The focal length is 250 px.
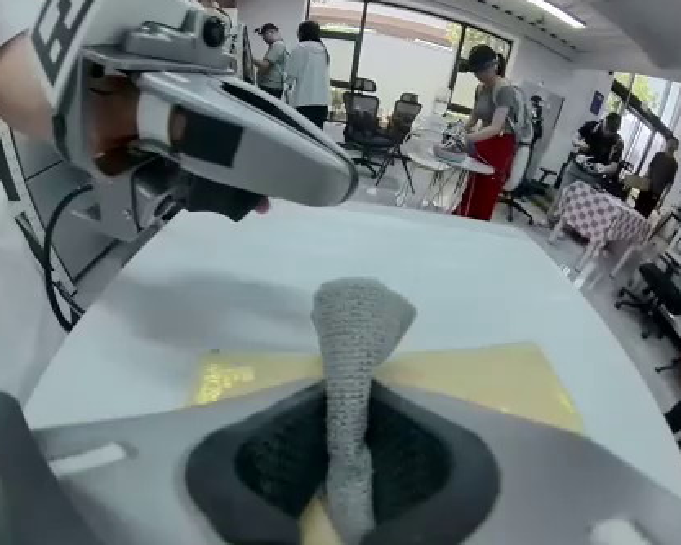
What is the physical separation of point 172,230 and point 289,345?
0.773ft

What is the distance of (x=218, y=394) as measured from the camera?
0.528 ft

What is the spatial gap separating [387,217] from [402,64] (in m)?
4.42

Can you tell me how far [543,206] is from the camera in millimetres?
3051

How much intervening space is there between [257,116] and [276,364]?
167mm

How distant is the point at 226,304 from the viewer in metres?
0.22

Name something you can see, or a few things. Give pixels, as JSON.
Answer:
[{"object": "grey cloth", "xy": [355, 330]}]

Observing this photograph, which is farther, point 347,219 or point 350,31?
point 350,31

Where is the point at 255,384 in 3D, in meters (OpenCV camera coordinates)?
(-0.062, 0.083, 0.169)

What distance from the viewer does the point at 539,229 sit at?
253.2 cm

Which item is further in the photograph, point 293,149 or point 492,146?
point 492,146

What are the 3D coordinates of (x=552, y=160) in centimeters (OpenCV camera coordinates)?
(388.9, -199.3, 334.1)

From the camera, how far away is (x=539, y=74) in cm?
265.7

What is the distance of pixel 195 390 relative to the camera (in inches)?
6.31

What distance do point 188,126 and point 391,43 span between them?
4.68 metres

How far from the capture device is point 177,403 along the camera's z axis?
0.15m

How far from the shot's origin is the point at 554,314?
0.832 ft

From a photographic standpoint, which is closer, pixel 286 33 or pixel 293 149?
pixel 293 149
